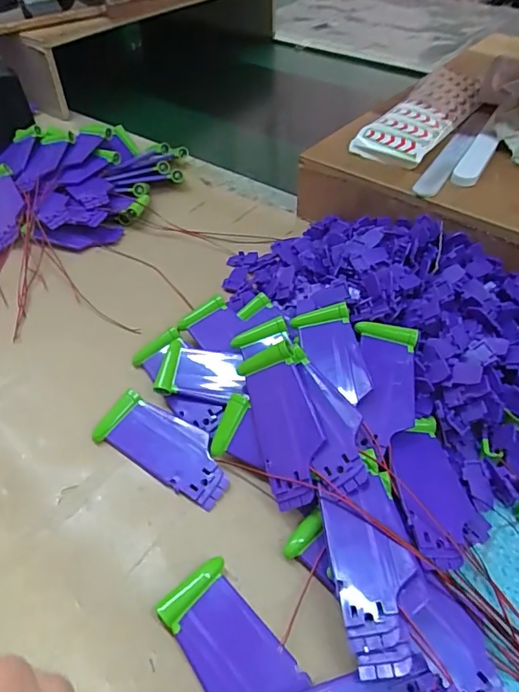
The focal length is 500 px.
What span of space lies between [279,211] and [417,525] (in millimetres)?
333

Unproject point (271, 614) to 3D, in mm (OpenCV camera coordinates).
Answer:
(6, 128, 239)

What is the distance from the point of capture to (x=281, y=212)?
0.49 metres

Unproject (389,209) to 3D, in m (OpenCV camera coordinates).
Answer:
(0.108, -0.113, 0.414)

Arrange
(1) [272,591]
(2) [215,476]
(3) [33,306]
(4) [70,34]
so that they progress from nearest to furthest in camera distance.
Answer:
(1) [272,591], (2) [215,476], (3) [33,306], (4) [70,34]

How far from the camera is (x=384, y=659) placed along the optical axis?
212mm

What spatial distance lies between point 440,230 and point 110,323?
25.5 cm

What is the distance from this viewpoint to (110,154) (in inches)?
20.13

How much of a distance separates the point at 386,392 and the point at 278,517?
9.4 centimetres

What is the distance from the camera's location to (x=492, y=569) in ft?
0.83

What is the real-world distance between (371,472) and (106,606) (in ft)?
0.49

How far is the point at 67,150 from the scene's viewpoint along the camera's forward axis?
498 millimetres

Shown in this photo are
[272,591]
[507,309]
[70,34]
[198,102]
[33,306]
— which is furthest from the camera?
[198,102]

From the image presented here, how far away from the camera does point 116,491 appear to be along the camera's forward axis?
0.950ft

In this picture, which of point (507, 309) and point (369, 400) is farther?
point (507, 309)

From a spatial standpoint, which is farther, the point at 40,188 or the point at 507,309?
the point at 40,188

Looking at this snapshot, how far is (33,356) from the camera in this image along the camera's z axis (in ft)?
1.19

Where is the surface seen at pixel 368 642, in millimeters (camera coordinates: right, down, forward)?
(47, 127, 213)

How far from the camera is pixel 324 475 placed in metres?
0.26

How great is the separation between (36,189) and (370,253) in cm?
31.9

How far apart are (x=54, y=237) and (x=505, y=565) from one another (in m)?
0.42

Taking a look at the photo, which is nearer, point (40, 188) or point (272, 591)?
point (272, 591)

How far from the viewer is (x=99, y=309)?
1.280ft
